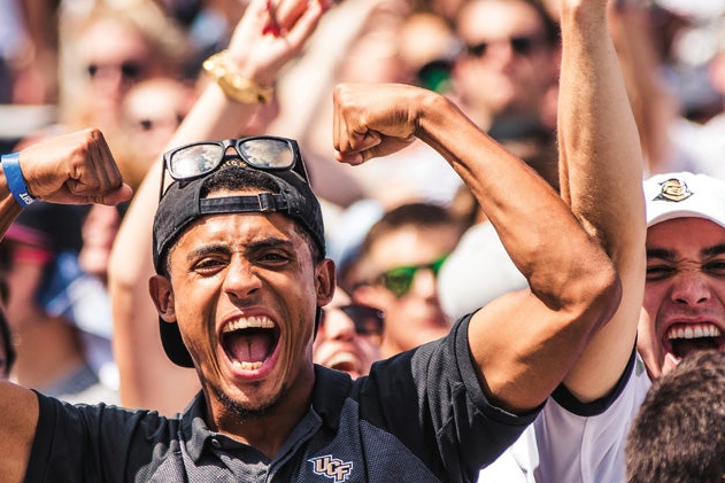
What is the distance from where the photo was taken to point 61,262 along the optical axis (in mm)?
13331

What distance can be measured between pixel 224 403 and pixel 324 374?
31 centimetres

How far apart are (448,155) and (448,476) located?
2.03 feet

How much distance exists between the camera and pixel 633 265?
7380mm

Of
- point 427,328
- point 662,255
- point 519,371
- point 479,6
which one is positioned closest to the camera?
point 519,371

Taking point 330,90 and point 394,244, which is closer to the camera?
point 394,244

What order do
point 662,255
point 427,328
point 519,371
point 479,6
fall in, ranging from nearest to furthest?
point 519,371
point 662,255
point 427,328
point 479,6

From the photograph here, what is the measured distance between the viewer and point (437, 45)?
16776 millimetres

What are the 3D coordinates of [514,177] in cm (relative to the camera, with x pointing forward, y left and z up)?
(712, -28, 12)

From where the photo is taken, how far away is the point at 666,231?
8795mm

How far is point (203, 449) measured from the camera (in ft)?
23.9

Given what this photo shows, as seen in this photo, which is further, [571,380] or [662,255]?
[662,255]

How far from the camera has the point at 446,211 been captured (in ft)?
41.9

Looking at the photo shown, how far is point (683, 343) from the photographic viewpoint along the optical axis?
8743mm

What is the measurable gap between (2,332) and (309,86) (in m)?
5.18

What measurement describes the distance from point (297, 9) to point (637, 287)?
1.85 m

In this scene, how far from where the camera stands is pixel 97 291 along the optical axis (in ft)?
43.7

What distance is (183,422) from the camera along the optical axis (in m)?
7.50

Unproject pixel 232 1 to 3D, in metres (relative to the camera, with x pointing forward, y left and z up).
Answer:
(19.13, 0.64, 1.18)

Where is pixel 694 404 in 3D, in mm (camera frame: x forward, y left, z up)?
(6587, -562, -276)

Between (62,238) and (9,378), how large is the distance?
3150 mm

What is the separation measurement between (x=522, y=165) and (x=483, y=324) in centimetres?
30
